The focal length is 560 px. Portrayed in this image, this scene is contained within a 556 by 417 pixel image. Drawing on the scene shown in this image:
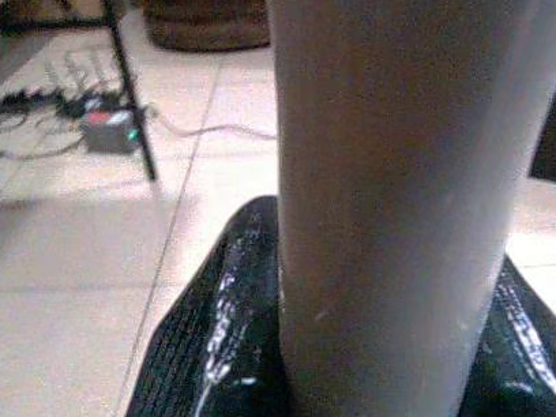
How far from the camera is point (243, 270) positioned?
65 millimetres

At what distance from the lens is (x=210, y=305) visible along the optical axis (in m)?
0.063

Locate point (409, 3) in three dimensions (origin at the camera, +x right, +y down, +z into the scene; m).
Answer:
(0.012, -0.018, 0.047)

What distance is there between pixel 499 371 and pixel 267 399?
2.4cm

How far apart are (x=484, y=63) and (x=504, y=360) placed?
0.100ft

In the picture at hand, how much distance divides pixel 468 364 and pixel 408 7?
0.037 m

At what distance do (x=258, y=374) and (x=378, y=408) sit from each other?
1.3 centimetres

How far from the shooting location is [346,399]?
0.059 metres

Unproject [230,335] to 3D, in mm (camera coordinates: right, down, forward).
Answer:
(-5, 13, 59)

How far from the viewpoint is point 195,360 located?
0.059 meters

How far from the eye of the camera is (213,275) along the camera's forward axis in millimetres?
67

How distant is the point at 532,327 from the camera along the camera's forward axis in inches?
2.38

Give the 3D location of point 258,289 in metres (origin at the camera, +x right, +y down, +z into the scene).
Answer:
(-0.002, 0.009, 0.063)

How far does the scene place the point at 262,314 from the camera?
6.1 centimetres

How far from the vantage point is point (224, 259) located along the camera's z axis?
0.068 meters

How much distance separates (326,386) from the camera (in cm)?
5.9
